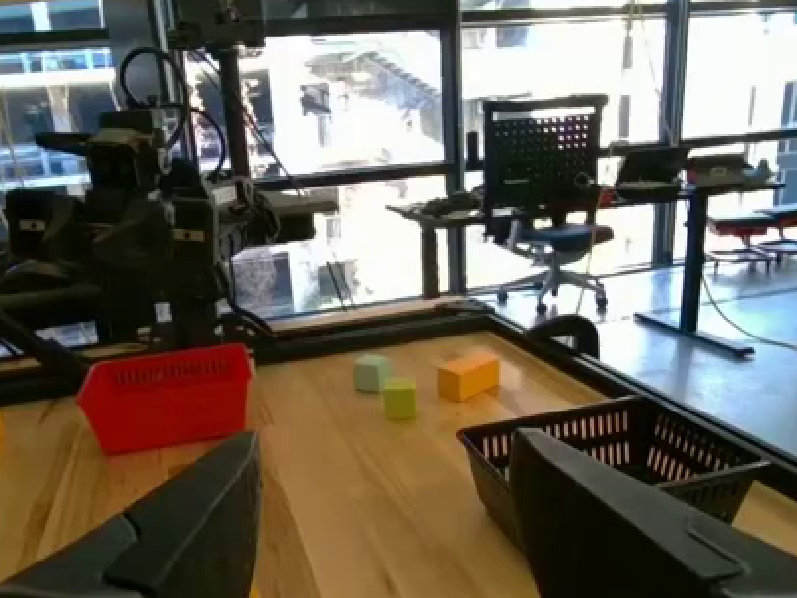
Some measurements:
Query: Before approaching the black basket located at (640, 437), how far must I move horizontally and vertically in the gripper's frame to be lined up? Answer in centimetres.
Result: right by 21.2, down by 17.0
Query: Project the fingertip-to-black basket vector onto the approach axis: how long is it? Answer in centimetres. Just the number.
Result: 32.0
